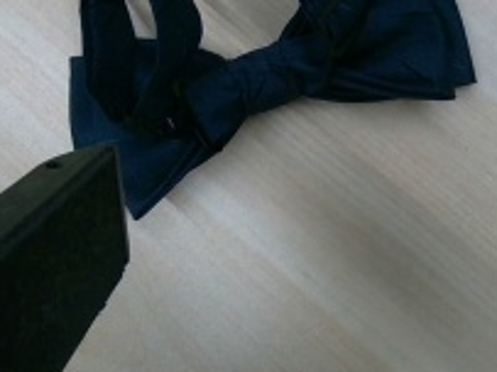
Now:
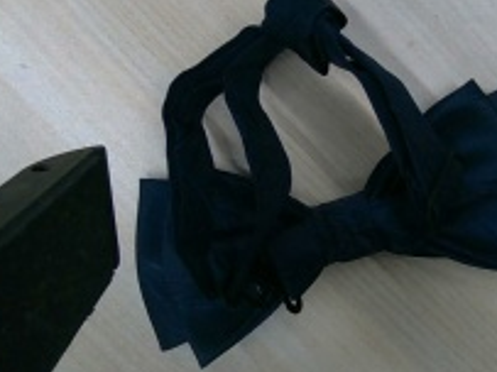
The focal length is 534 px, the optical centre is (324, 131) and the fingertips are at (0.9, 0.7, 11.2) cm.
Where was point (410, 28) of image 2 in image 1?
out of view
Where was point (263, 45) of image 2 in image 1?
out of view
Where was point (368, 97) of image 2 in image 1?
out of view
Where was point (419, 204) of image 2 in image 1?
[323, 32]
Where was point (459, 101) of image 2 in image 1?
out of view
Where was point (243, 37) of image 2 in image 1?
out of view
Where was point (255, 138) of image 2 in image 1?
out of view
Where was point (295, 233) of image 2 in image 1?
[209, 79]
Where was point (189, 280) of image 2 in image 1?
[119, 138]
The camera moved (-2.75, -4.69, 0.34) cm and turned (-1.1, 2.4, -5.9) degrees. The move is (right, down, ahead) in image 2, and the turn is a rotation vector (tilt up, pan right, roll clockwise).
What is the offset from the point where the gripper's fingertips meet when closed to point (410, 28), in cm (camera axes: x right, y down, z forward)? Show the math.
In image 1: out of view, so can't triangulate
Estimated depth ~ 15.8 cm
Right of the camera = (x - centre x) * depth / focal length = (410 - 324) * 15.8 / 534 = 2.5 cm
Down from the camera = (y - centre y) * depth / focal length = (28 - 131) * 15.8 / 534 = -3.0 cm
From the fingertips = (right, down, depth) - fingertips = (2.5, -3.0, 15.8) - (0.9, 0.7, 11.2) = (1.6, -3.7, 4.6) cm
If I closed now, would that point be between the fingertips? no
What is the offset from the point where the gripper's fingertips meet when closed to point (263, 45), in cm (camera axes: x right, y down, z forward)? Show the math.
In image 1: out of view, so can't triangulate
Estimated depth ~ 14.0 cm
Right of the camera = (x - centre x) * depth / focal length = (263 - 324) * 14.0 / 534 = -1.6 cm
Down from the camera = (y - centre y) * depth / focal length = (45 - 131) * 14.0 / 534 = -2.3 cm
From the fingertips = (right, down, depth) - fingertips = (-1.6, -2.3, 14.0) - (0.9, 0.7, 11.2) = (-2.5, -3.0, 2.8) cm
If I closed now, would that point be between the fingertips? no
